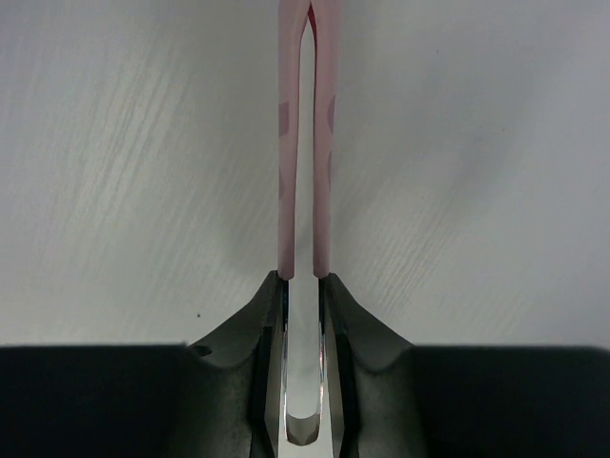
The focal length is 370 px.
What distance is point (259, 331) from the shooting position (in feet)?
0.289

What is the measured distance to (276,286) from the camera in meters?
0.127

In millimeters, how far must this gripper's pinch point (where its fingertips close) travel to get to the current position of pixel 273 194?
40

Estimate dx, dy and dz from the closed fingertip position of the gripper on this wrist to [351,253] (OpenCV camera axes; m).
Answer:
(0.021, -0.010, 0.023)

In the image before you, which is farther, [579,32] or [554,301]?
[554,301]

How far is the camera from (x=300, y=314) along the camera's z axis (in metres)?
0.180

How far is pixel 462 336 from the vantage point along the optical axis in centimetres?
19.3

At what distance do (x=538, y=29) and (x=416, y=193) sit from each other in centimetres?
7.9

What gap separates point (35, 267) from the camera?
0.161 metres

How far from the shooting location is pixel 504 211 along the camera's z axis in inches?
6.76

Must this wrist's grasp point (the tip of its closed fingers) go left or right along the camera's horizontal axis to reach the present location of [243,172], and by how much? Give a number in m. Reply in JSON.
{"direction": "left", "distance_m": 0.025}

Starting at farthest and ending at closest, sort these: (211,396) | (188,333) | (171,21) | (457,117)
(188,333) → (457,117) → (171,21) → (211,396)

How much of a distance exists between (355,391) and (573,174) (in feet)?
0.570

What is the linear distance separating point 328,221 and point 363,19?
0.265ft

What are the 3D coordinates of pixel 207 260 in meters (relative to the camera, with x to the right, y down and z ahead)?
(-0.045, 0.012, 0.167)

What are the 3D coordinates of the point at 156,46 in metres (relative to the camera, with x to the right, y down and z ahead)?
(-0.057, -0.070, 0.138)

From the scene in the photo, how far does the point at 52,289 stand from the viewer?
0.165 meters

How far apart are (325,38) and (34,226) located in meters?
0.142

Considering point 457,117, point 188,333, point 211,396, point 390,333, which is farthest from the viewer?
point 188,333

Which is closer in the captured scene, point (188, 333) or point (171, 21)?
point (171, 21)

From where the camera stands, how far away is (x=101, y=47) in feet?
0.447

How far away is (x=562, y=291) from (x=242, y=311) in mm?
172

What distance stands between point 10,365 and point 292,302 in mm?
147

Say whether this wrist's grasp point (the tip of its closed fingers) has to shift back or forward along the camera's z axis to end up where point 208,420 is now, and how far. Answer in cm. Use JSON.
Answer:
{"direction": "back", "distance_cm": 10.7}

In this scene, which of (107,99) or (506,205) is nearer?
(107,99)

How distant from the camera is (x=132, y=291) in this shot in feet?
0.553

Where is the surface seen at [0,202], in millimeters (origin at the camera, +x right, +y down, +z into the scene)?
(-126, -12, 151)
